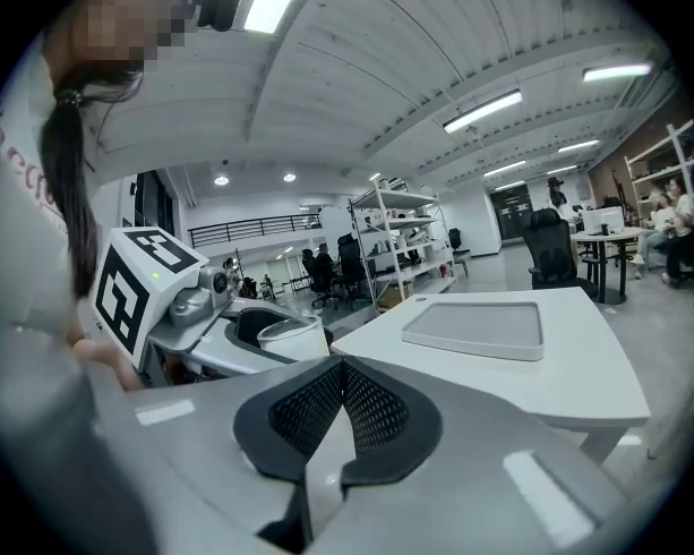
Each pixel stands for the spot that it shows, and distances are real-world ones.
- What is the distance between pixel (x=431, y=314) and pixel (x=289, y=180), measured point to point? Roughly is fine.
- Approx. 7.3 meters.
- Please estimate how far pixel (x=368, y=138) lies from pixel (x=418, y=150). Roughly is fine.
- Approx. 1.2 meters.
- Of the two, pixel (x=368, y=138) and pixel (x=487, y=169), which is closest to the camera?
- Pixel (x=368, y=138).
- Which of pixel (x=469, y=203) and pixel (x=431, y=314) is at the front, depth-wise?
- Pixel (x=431, y=314).
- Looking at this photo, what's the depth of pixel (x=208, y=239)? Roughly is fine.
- Approx. 5.3 meters.
